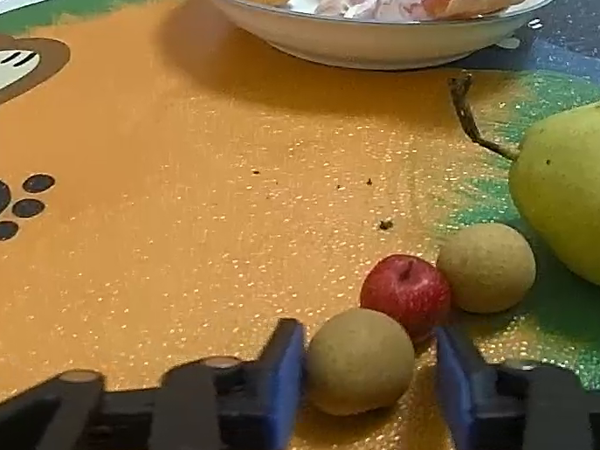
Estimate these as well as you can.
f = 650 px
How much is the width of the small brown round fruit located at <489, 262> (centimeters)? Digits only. 2.5
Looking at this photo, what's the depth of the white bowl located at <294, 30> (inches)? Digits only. 10.6
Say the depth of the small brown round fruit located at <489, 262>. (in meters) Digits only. 0.175
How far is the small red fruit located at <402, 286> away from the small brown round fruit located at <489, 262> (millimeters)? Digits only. 26
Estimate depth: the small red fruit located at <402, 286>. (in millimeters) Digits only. 168
